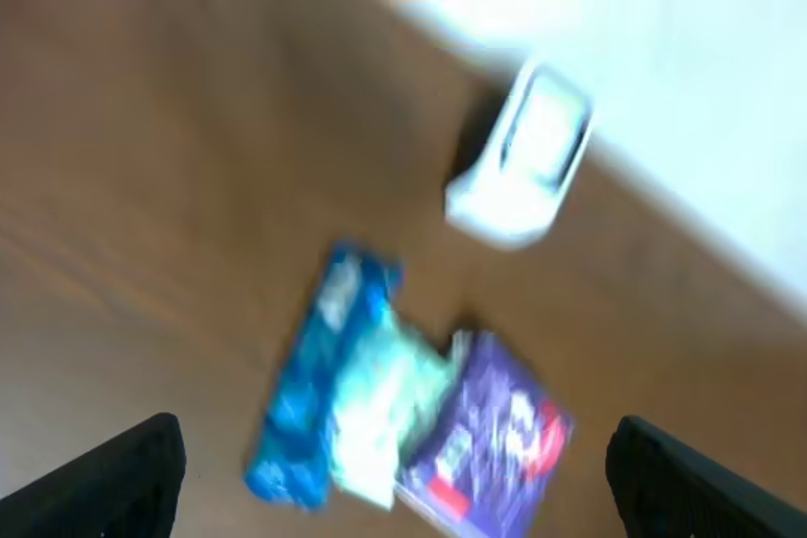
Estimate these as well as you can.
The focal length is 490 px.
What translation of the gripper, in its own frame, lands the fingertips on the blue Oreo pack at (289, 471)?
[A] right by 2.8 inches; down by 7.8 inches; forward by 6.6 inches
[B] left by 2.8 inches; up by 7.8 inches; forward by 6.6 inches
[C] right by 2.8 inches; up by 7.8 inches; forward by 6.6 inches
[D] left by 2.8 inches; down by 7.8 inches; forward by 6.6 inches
[D] left by 2.8 inches; down by 7.8 inches; forward by 6.6 inches
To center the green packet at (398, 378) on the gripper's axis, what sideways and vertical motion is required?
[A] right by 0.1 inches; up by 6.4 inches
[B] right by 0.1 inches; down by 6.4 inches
[B] right by 0.1 inches; down by 6.4 inches
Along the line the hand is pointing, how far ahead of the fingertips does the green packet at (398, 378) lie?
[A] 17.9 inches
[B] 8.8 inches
[B] 8.8 inches
